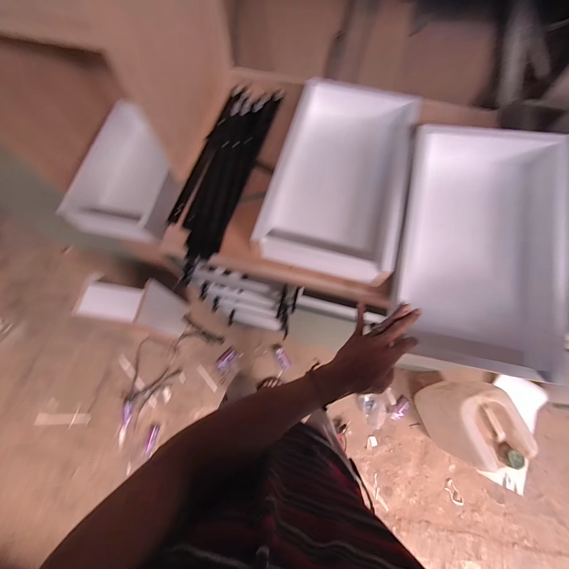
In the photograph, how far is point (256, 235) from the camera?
1.743 ft

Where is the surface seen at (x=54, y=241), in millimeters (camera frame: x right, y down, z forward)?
(-1306, -245, 1574)

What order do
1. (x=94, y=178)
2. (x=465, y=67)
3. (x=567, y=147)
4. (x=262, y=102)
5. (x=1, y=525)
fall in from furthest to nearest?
(x=1, y=525), (x=465, y=67), (x=94, y=178), (x=262, y=102), (x=567, y=147)

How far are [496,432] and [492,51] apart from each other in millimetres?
1483

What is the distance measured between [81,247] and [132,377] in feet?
2.714

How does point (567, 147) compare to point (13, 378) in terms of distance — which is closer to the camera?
point (567, 147)

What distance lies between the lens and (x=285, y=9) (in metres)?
1.087

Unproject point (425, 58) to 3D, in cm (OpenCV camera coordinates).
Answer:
(59.3, -94.8, 116.6)

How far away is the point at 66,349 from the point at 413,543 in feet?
6.329

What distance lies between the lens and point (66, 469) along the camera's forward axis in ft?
4.407

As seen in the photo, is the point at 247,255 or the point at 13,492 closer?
the point at 247,255

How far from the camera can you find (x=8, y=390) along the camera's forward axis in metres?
1.405

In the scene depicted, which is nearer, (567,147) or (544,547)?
(567,147)

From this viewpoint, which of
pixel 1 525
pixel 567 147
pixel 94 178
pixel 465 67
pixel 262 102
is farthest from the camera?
pixel 1 525

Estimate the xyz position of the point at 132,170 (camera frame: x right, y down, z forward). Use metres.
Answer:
(-0.571, -0.425, 1.039)

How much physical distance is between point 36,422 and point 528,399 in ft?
7.846

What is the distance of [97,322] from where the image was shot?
5.039 ft

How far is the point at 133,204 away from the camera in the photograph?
3.589 feet

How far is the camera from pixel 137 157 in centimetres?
103.5

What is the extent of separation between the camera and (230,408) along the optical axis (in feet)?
1.242

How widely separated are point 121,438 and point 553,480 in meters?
2.034

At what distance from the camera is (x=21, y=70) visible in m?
0.808

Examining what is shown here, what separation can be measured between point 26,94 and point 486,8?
1.610m
